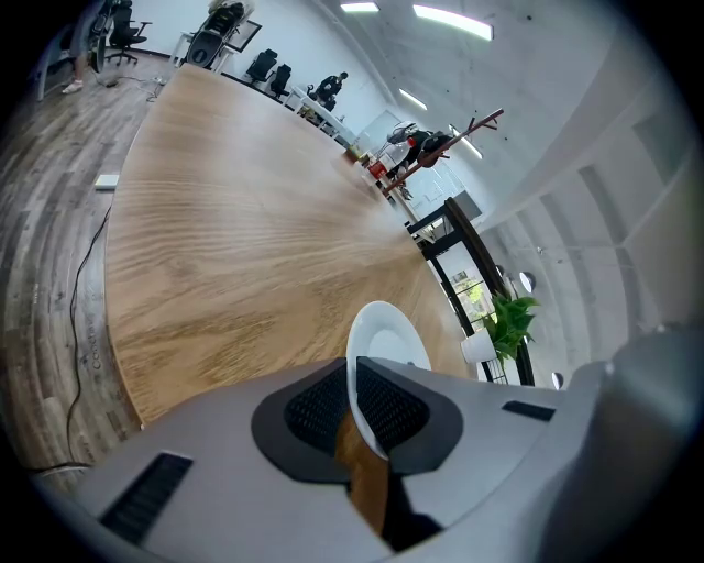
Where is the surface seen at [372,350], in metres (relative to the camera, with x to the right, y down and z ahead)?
(0.020, 0.064, 0.142)

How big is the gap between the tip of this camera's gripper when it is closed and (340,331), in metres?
0.03

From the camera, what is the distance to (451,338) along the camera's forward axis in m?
0.38

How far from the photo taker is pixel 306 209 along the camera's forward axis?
0.18m

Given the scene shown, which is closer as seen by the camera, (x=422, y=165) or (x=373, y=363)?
(x=373, y=363)

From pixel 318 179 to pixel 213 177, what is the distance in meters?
0.18

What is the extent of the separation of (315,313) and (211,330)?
6.7 cm

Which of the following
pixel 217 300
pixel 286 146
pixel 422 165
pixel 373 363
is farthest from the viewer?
pixel 422 165

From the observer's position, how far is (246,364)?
2.71 inches

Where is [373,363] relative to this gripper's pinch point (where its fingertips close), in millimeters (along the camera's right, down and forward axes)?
(7, 1, -10)

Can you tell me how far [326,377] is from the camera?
0.280ft

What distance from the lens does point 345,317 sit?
13.9cm

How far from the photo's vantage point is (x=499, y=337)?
1.286 ft

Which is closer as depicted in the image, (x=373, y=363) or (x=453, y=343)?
(x=373, y=363)

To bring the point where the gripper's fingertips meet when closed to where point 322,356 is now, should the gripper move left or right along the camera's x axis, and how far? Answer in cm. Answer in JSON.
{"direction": "left", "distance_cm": 2.6}

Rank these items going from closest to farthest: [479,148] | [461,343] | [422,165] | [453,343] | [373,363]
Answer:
[373,363]
[453,343]
[461,343]
[422,165]
[479,148]

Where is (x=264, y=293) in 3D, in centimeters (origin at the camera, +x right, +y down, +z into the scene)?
(-5.2, 0.9, 9.5)

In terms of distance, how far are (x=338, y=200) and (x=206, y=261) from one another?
0.740 feet

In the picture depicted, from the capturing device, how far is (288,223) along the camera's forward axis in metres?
0.14

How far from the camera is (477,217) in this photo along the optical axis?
3.84 m

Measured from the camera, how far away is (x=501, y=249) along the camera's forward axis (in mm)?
4009

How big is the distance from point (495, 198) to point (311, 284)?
563.9 cm

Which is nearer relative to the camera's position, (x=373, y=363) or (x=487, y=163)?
(x=373, y=363)

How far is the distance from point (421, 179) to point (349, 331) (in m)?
5.55

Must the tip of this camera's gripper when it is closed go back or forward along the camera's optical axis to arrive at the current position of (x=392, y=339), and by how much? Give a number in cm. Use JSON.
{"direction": "forward", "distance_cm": 5.4}

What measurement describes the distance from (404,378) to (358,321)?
6.9 centimetres

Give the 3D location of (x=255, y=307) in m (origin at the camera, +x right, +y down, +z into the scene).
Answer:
(-0.054, 0.016, 0.087)
